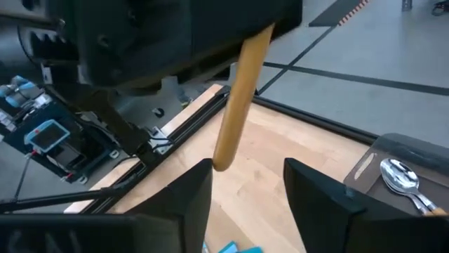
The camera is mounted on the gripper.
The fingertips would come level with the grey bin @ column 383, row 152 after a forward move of 25.7 cm.
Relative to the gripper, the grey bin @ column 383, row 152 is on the right.
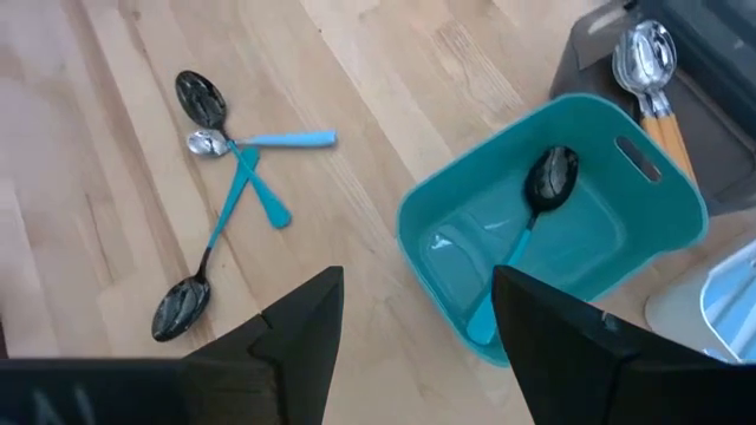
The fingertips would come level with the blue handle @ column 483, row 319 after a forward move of 15.2 cm.
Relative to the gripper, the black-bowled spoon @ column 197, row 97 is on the left.
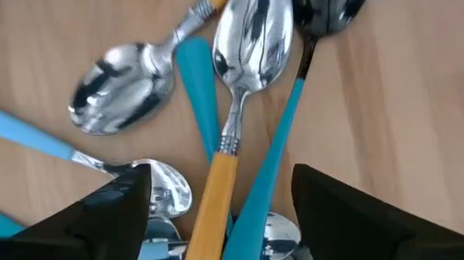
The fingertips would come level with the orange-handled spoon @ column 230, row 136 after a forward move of 5.0 cm.
